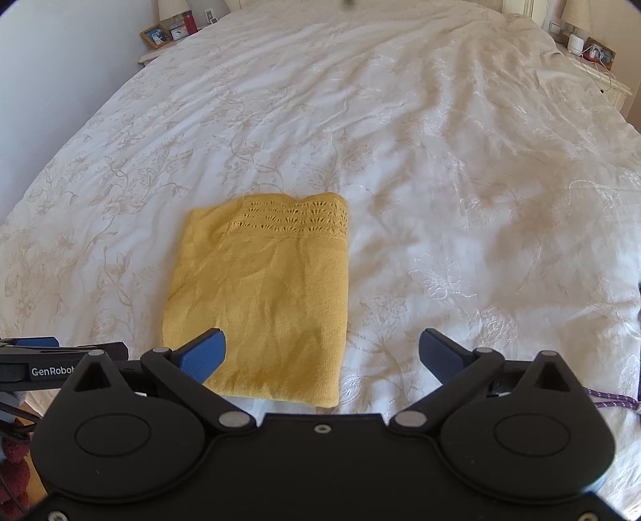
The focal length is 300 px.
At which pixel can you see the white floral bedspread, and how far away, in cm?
(440, 160), 37.6 cm

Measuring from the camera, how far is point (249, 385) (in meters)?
0.247

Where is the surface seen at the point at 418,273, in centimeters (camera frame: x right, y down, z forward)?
(9.5, 1.0, 29.7)

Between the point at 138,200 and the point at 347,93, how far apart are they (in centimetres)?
41.5

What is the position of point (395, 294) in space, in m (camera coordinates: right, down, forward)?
(0.068, 0.030, 0.288)

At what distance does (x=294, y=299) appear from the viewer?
10.77 inches

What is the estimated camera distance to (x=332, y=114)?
457mm

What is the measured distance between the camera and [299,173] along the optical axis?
39.7cm

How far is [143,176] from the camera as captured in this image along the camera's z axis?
0.440m

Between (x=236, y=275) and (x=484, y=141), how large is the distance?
40.5 centimetres

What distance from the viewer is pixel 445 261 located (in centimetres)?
30.1

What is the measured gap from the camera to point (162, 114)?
1.773 ft

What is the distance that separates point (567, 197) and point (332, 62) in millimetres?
575

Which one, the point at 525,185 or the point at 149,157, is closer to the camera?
the point at 525,185

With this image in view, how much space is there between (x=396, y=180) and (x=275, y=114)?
0.265m

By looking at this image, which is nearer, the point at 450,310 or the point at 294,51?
the point at 450,310

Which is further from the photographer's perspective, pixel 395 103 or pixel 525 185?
pixel 395 103

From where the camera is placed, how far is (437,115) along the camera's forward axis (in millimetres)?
432
